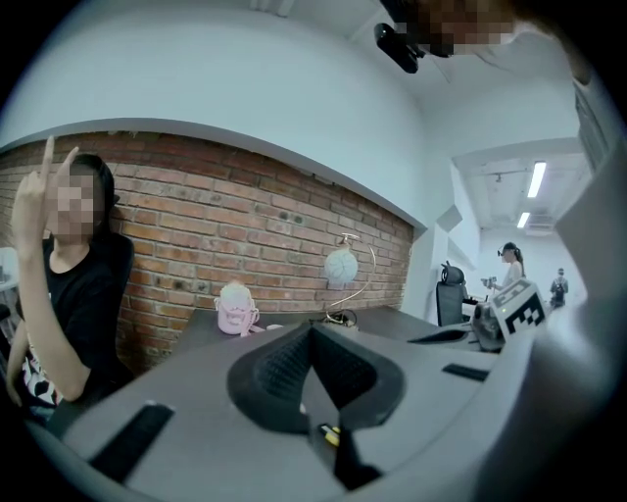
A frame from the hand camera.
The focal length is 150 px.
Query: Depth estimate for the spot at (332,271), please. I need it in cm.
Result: Around 53.0 cm.
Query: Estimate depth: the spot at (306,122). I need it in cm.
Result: Around 49.6 cm.
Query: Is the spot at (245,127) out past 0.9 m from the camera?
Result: Nope.
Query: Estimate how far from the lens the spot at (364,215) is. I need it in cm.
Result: Around 85.1 cm.
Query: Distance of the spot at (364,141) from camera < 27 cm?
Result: Nope.
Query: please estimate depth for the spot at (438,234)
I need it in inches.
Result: Around 40.0 in.
